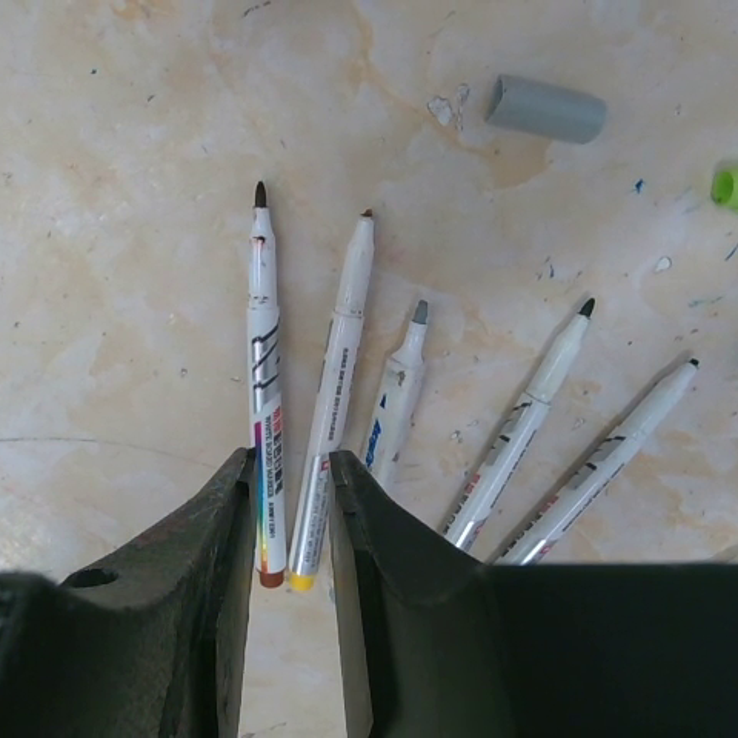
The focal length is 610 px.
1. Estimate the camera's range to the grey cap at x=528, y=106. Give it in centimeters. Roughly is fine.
roughly 16 centimeters
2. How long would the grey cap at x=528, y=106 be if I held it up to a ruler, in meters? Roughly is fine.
roughly 0.03 meters
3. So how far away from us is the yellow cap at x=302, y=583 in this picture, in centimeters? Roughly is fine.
roughly 21 centimeters
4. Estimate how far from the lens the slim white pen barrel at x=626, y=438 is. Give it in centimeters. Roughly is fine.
roughly 19 centimeters
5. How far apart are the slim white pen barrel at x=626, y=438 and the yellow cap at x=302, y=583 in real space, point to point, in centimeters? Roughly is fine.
roughly 12 centimeters
